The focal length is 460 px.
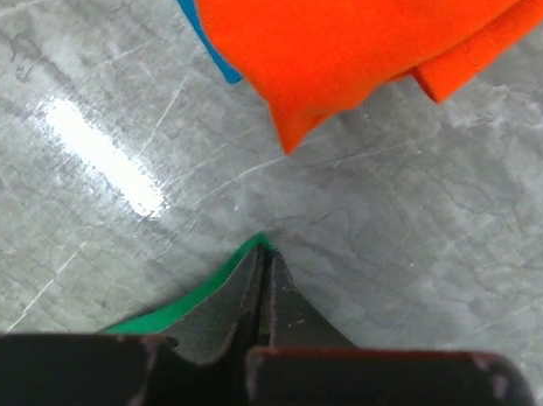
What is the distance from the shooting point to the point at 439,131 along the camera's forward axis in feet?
0.471

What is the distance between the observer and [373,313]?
161mm

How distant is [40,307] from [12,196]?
1.59 inches

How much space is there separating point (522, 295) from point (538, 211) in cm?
3.1

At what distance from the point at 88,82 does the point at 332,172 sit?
3.16 inches

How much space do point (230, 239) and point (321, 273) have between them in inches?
1.31

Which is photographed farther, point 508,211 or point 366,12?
point 508,211

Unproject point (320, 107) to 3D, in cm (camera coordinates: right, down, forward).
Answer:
(1.1, -2.1, 10.2)

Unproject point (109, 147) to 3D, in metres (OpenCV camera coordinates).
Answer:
(-0.051, -0.018, 0.146)

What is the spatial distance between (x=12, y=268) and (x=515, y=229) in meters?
0.172

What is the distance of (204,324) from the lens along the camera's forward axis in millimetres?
86

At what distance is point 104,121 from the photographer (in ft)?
0.471

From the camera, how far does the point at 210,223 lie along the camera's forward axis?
0.500ft

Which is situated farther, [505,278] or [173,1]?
[505,278]

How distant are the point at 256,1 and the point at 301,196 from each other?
0.069m

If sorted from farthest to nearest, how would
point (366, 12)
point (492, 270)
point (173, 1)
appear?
point (492, 270) > point (173, 1) > point (366, 12)

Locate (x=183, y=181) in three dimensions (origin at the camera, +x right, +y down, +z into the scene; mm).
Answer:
(-28, -7, 149)

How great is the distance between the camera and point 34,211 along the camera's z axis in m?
0.152

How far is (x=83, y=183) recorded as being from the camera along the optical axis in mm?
149

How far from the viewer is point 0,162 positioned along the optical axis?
0.147 metres

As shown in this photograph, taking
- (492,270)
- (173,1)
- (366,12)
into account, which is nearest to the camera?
(366,12)

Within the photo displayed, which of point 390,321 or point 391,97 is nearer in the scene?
point 391,97

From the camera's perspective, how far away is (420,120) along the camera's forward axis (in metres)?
0.143
